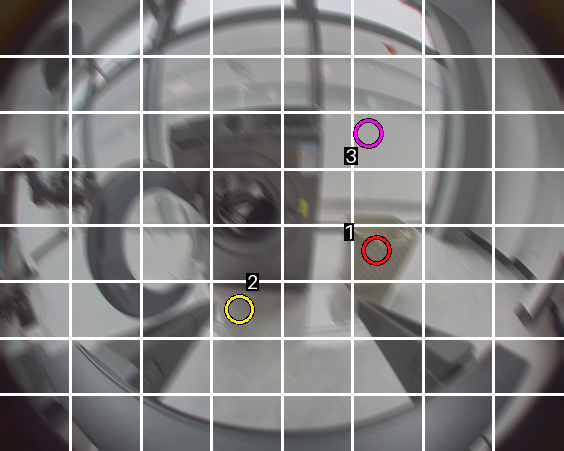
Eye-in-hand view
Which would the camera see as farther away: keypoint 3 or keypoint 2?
Keypoint 3.
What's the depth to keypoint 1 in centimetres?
~63.8 cm.
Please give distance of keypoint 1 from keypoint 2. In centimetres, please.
~71.4 cm.
